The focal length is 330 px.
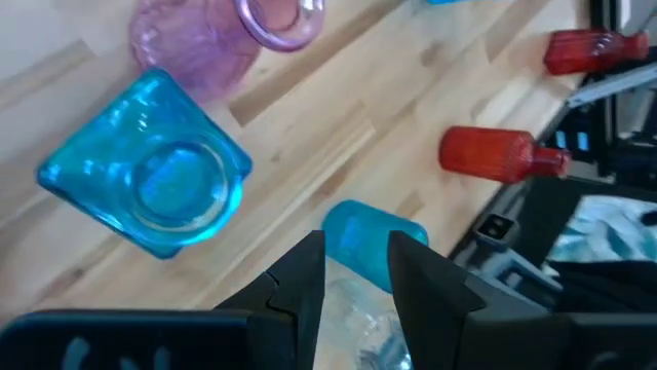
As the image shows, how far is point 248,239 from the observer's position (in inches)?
11.24

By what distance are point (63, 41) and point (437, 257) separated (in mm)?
234

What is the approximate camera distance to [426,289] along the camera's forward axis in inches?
2.97

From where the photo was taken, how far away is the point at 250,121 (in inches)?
10.45

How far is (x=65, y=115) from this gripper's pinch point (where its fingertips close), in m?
0.201

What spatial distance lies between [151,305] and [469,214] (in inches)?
16.23

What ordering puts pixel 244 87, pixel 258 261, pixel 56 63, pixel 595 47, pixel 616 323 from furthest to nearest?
pixel 595 47 → pixel 258 261 → pixel 244 87 → pixel 56 63 → pixel 616 323

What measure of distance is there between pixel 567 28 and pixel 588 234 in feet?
5.569

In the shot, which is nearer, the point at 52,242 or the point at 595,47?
the point at 52,242

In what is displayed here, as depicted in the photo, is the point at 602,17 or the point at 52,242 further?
the point at 602,17

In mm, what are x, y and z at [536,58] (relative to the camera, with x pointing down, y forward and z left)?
(-199, 505, -316)

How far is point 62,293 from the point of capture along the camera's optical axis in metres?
0.215

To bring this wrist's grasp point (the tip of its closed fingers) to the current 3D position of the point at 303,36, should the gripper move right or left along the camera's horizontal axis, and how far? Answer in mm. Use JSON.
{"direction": "left", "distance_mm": 20}

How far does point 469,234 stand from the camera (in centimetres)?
48.2

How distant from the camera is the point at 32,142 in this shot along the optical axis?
0.629ft

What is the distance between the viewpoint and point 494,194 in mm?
510

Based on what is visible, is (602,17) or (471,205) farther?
(602,17)

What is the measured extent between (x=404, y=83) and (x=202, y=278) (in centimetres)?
27.3

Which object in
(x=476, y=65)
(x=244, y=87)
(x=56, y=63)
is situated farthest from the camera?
(x=476, y=65)

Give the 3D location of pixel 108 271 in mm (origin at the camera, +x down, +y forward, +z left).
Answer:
(58, 228, 154)

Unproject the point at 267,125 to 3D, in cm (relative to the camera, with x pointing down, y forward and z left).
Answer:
(-5.1, 27.4, 5.2)

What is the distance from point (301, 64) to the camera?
280mm

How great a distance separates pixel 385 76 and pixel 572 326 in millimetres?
326

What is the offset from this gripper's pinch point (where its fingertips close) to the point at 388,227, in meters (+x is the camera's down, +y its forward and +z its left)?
(0.015, 0.172, -0.039)

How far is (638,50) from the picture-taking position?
1.475 ft

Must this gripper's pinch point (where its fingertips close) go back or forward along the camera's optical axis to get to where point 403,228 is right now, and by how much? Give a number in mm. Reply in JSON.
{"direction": "forward", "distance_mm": 169}

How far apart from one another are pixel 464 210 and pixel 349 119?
0.814 ft
